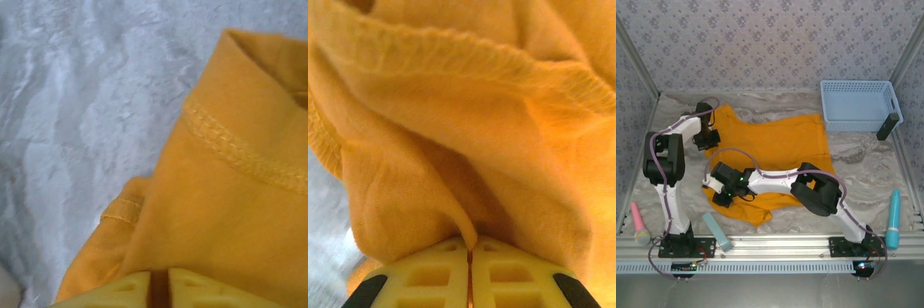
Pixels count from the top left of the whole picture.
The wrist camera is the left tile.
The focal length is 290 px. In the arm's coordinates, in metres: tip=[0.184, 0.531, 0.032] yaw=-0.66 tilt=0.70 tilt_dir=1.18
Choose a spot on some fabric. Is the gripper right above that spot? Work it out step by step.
Fabric: pixel (246, 233)
Spot straight below the gripper: (160, 284)
Error right in the image ≈ 0.028 m
Error up in the image ≈ 0.015 m
Image right, in the arm's axes = (cos(yaw), sin(yaw)) = (cos(-0.66), sin(-0.66)) = (0.790, -0.613)
Image up, in the arm's axes = (-sin(yaw), cos(yaw)) = (0.613, 0.790)
Move = error right × image right + error up × image up = 0.028 × (0.790, -0.613) + 0.015 × (0.613, 0.790) = (0.031, -0.005) m
Goal = tip + move = (0.184, 0.531) + (0.031, -0.005) = (0.215, 0.526) m
Distance to move = √(0.031² + (-0.005)²) = 0.031 m
Lined up (within 0.02 m)? 0.031 ≥ 0.02, so no
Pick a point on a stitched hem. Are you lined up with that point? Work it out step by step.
Stitched hem: pixel (269, 169)
Spot straight below the gripper: (160, 284)
Error right in the image ≈ 0.036 m
Error up in the image ≈ 0.034 m
Image right, in the arm's axes = (cos(yaw), sin(yaw)) = (cos(-0.66), sin(-0.66)) = (0.790, -0.613)
Image up, in the arm's axes = (-sin(yaw), cos(yaw)) = (0.613, 0.790)
Move = error right × image right + error up × image up = 0.036 × (0.790, -0.613) + 0.034 × (0.613, 0.790) = (0.049, 0.005) m
Goal = tip + move = (0.184, 0.531) + (0.049, 0.005) = (0.233, 0.536) m
Distance to move = √(0.049² + 0.005²) = 0.049 m
Lined up (within 0.02 m)? 0.049 ≥ 0.02, so no
